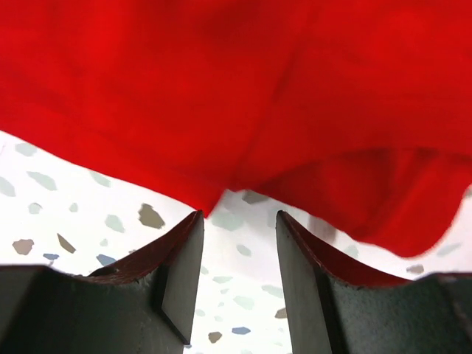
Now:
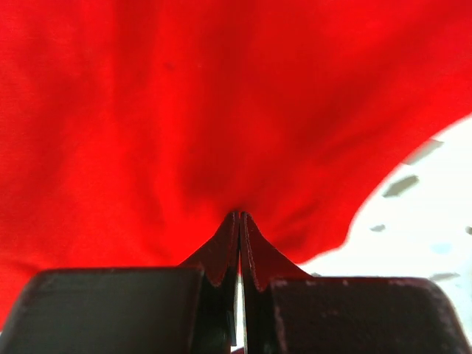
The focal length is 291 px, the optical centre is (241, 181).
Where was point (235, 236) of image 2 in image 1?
on the gripper
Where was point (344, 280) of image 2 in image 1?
on the gripper
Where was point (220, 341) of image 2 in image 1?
on the gripper
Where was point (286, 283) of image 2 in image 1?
on the gripper
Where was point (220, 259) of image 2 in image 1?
on the gripper
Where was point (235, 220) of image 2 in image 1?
on the gripper
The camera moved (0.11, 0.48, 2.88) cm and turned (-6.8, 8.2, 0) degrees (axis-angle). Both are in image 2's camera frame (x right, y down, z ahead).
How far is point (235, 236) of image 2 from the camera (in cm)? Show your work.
In image 1: it moves with the camera, so can't triangulate
Depth ≈ 10.6 cm
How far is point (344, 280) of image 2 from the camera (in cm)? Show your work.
In image 1: it moves with the camera, so can't triangulate
Depth ≈ 3.3 cm
